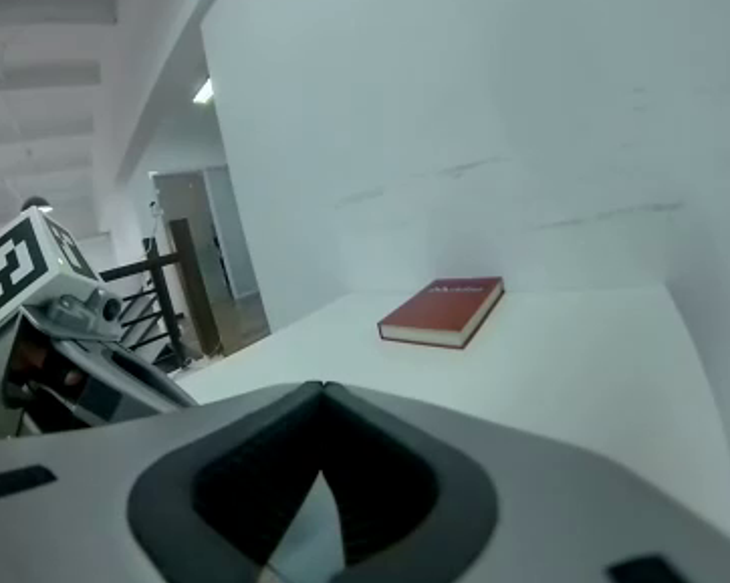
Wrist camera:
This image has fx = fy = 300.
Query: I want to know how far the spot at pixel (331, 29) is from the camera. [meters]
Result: The depth of the spot at pixel (331, 29) is 0.643 meters.
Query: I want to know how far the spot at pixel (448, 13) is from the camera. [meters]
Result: The depth of the spot at pixel (448, 13) is 0.481 meters.
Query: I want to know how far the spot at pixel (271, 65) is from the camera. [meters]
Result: The depth of the spot at pixel (271, 65) is 0.821 meters.
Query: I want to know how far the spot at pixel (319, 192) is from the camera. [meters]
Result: The depth of the spot at pixel (319, 192) is 0.896 meters.
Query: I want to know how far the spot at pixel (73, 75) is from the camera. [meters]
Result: The depth of the spot at pixel (73, 75) is 2.111 meters.
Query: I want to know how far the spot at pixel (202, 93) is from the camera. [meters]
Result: The depth of the spot at pixel (202, 93) is 2.837 meters.
